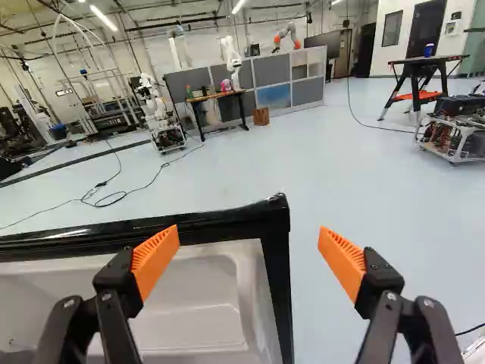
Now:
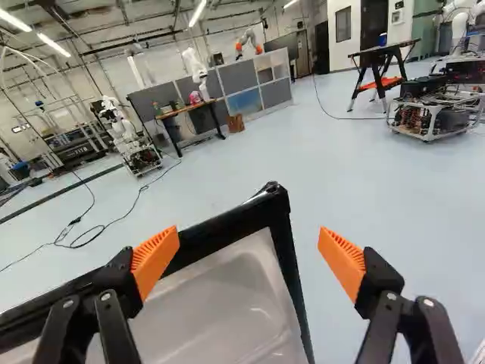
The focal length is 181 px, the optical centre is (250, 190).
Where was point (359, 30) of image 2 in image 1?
[408, 37]
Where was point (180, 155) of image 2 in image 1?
[203, 140]
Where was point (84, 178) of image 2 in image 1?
[115, 147]
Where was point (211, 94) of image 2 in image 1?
[242, 84]
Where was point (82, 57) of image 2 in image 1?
[127, 32]
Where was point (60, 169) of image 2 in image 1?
[94, 136]
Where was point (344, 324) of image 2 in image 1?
[323, 316]
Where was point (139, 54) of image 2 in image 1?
[179, 37]
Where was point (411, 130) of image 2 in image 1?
[439, 148]
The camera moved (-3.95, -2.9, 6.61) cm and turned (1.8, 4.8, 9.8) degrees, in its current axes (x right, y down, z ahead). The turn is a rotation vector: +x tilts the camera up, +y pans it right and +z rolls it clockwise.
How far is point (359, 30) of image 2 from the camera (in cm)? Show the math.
Same point in image 1: (408, 37)
Lens distortion: too large to triangulate
Depth ≈ 619.0 cm
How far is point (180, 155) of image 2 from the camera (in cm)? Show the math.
Same point in image 1: (203, 140)
Lens distortion: small
With the camera's turn undone = (203, 140) rotated by (-1.8, -4.8, -9.8) degrees = (179, 155)
Disparity in x = 179 − 180 = -1 px, too small to triangulate
Depth ≈ 328.2 cm
